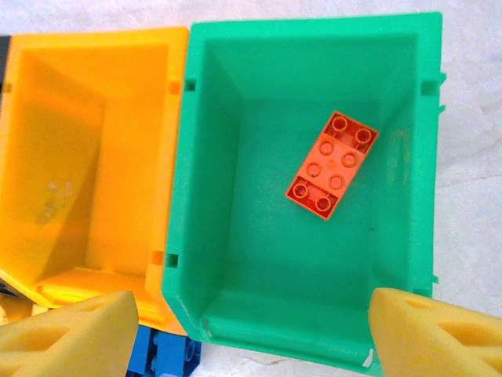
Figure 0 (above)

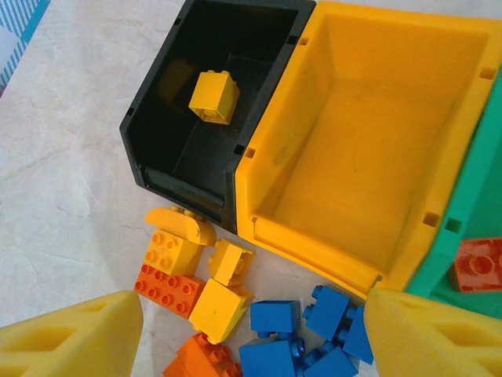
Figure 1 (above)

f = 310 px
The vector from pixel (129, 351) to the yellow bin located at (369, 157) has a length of 22.6 centimetres.
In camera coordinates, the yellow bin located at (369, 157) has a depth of 25.4 centimetres.
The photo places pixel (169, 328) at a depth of 28.3 centimetres.
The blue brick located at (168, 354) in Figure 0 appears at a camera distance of 20.0 centimetres.
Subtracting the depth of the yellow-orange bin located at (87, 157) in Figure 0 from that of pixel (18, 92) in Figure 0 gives -5.6 centimetres.
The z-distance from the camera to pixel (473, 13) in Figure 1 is 25.7 centimetres.
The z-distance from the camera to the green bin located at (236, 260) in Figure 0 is 22.1 centimetres.
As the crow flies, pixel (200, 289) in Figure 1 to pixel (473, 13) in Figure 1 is 32.8 centimetres.
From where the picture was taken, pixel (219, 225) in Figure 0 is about 20.3 centimetres away.
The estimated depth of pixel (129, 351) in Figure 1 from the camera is 8.5 centimetres.
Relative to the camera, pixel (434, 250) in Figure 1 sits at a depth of 15.6 centimetres.
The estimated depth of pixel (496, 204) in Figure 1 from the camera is 21.4 centimetres.
